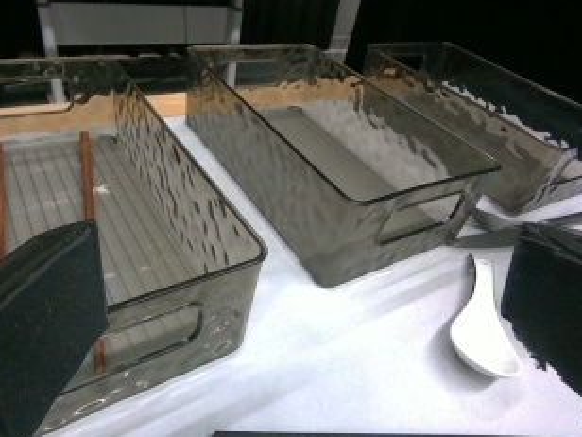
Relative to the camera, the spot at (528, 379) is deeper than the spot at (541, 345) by 18.6 centimeters.
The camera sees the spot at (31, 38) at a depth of 177.2 centimeters.
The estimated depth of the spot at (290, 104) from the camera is 50.2 centimeters.
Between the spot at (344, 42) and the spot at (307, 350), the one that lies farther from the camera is the spot at (344, 42).
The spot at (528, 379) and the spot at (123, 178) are 32.5 centimeters apart.
